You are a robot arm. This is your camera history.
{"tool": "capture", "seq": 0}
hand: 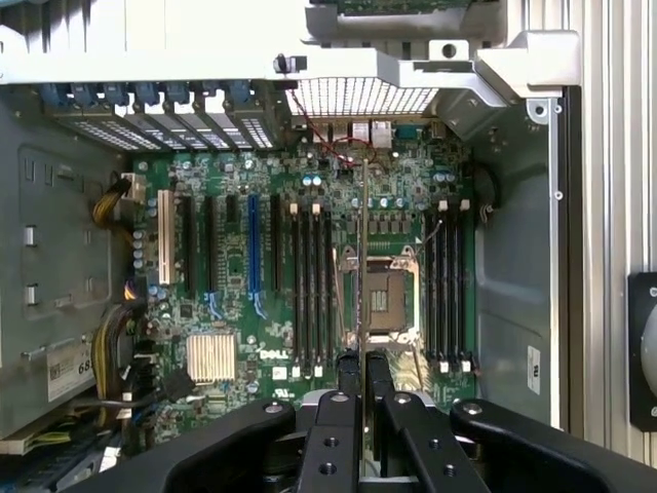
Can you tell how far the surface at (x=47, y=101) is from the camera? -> 26.3 cm
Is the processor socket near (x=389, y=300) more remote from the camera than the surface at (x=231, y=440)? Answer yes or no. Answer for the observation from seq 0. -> yes
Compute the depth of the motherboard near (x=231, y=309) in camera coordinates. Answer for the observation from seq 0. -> 38.2 cm
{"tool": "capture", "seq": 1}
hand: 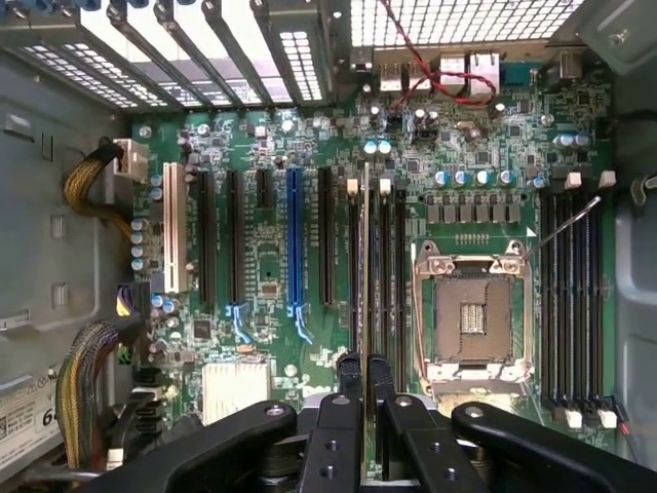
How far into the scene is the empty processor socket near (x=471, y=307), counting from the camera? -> 26.4 cm
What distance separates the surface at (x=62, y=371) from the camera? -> 19.7 cm
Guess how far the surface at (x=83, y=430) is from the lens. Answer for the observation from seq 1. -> 20.3 cm
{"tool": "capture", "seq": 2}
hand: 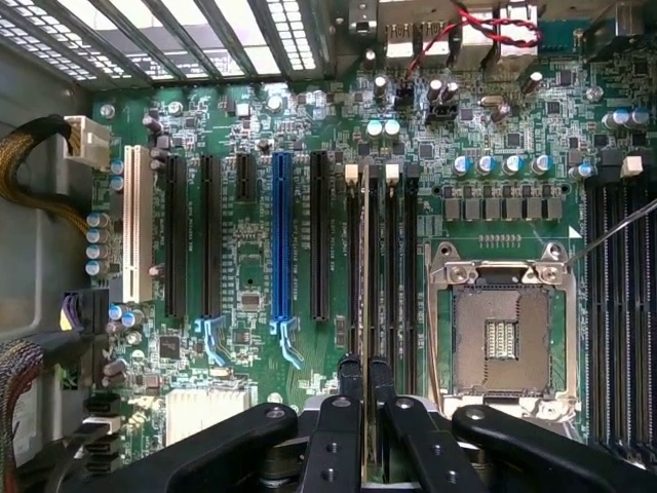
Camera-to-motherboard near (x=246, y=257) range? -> 22.6 cm
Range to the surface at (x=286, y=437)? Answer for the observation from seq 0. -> 9.8 cm
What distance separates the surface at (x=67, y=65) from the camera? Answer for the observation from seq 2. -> 20.6 cm
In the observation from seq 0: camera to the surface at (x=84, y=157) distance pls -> 31.9 cm
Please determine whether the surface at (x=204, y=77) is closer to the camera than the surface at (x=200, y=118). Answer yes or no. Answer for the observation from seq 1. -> yes
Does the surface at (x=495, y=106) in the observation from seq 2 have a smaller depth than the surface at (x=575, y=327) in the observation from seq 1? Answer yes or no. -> yes
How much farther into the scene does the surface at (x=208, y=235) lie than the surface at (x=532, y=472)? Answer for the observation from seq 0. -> 29.1 cm
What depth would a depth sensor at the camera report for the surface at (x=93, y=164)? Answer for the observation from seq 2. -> 22.5 cm
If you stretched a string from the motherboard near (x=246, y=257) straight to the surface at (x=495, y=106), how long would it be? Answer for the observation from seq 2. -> 15.8 cm
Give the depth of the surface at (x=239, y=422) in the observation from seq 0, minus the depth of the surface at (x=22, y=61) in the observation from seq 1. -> -10.4 cm
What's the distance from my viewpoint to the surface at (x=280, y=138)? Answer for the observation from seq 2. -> 22.6 cm
